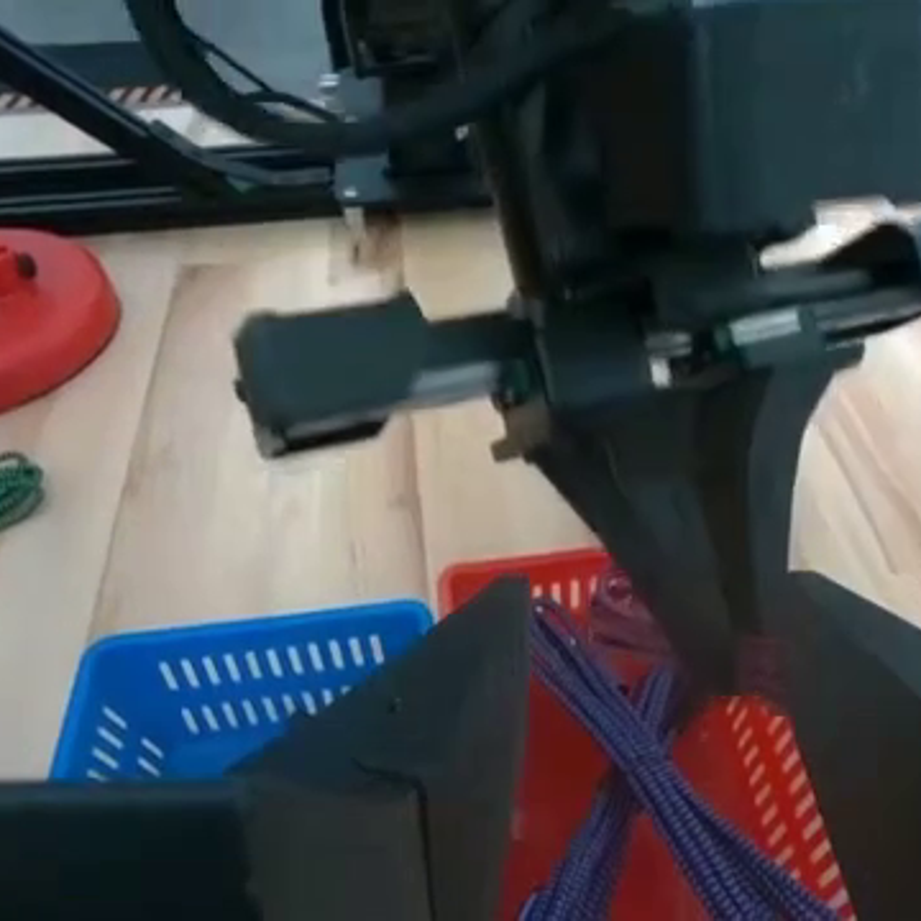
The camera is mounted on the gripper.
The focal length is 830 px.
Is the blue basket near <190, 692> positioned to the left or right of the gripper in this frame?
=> Left
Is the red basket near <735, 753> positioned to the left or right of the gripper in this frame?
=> Right
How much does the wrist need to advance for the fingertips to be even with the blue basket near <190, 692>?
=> Roughly 0.146 metres
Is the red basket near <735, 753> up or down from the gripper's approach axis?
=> Down
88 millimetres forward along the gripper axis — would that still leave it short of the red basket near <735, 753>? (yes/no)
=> Yes
